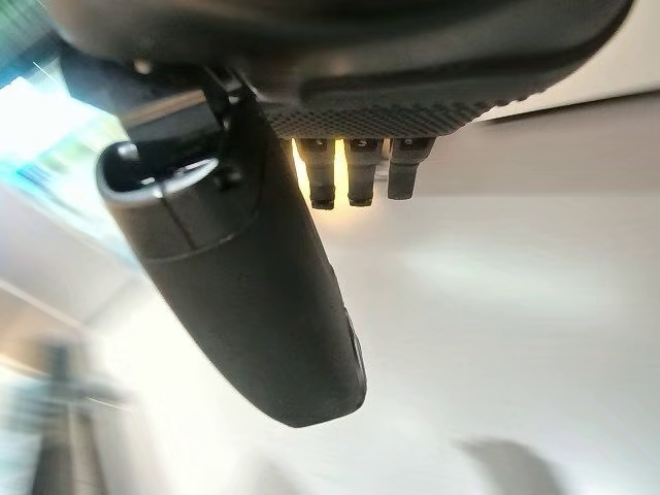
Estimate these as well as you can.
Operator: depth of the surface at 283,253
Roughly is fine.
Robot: The range from the camera to the surface at 283,253 is 6cm.
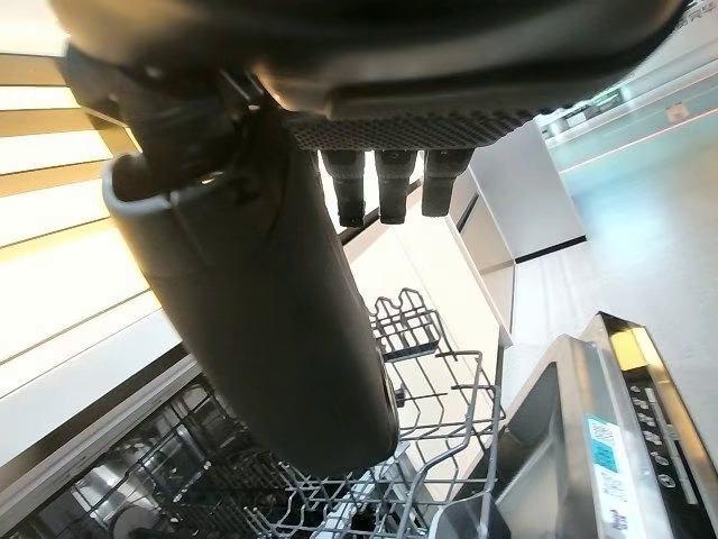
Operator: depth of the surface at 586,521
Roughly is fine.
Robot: The range from the camera to the surface at 586,521 is 22cm.
